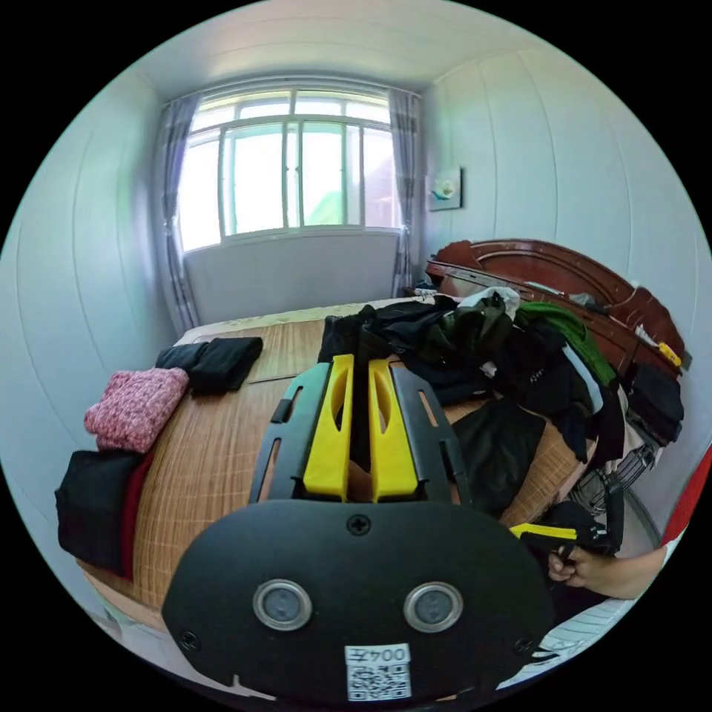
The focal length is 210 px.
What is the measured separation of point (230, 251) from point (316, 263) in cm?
178.9

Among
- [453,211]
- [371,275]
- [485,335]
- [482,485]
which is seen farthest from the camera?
[371,275]

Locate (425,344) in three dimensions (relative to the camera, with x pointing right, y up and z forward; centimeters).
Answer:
(50.8, 14.8, 159.7)

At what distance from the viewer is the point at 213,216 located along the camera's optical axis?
9.714 feet

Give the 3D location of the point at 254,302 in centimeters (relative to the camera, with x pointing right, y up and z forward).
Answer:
(-220.2, 125.7, 387.0)

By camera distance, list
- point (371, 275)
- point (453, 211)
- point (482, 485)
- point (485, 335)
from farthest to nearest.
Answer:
point (371, 275)
point (453, 211)
point (485, 335)
point (482, 485)

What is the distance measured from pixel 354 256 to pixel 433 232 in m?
1.908

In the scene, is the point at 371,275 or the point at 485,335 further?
the point at 371,275

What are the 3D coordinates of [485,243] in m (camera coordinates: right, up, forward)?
(2.062, 1.980, 2.756)

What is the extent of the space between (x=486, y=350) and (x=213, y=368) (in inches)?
72.13

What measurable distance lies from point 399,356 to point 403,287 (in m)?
3.479

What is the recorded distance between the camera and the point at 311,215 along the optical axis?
3.649 metres

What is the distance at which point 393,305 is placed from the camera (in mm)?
2406

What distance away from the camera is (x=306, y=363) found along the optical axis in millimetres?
1619

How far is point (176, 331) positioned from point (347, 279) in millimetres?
3765

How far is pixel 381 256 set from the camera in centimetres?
436.6

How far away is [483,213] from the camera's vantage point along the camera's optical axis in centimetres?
266.2

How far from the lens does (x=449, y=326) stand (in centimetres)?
146.5

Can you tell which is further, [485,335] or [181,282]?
[181,282]

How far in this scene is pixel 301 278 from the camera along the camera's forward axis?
400.3cm

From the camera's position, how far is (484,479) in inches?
27.61

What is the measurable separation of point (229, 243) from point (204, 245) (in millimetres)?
614

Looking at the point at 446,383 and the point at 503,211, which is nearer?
the point at 446,383
